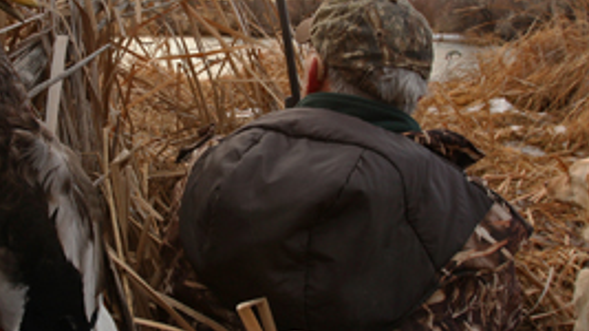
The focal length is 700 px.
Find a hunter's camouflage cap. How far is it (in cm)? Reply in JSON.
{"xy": [371, 31], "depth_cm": 112.8}
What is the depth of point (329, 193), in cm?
91.2
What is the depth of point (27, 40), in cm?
131.8
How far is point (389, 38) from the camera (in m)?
1.134
